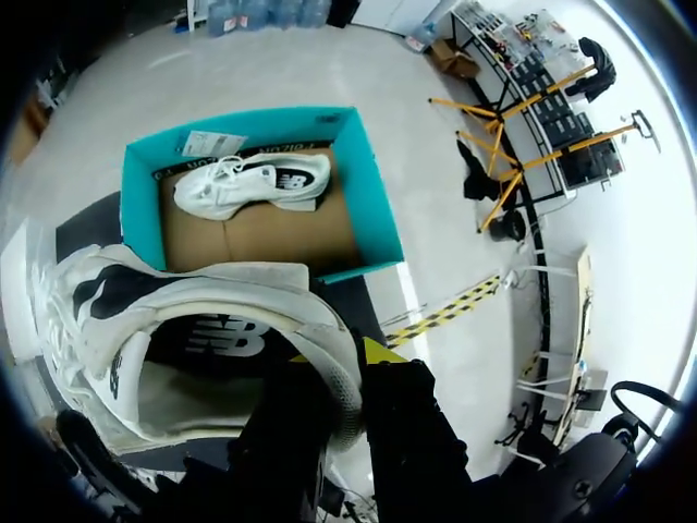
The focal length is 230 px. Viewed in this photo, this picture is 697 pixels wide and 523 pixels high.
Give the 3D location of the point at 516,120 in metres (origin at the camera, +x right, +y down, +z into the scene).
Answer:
(1.873, -1.517, 1.723)

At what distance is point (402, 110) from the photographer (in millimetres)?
1577

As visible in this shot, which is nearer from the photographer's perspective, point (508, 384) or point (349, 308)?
point (349, 308)

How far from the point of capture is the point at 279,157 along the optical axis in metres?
0.354

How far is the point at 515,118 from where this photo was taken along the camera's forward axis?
1.721m

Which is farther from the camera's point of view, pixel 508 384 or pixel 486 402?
pixel 508 384

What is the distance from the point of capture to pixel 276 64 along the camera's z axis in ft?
4.074

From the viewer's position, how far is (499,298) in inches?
68.86

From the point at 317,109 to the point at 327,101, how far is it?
1334mm

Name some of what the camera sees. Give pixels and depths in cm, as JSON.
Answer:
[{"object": "box", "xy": [370, 208], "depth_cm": 38.9}, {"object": "cardboard floor", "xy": [261, 238], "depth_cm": 41.3}]

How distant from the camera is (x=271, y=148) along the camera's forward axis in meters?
0.409

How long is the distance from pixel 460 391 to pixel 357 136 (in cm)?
199.3

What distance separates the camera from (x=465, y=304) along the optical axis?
157.9 centimetres

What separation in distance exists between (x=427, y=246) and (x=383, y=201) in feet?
4.099

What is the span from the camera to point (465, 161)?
5.767ft

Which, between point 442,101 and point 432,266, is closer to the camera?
point 432,266

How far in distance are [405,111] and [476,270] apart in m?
1.420

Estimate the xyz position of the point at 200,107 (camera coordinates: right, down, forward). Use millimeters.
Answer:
(-965, -971, 1036)
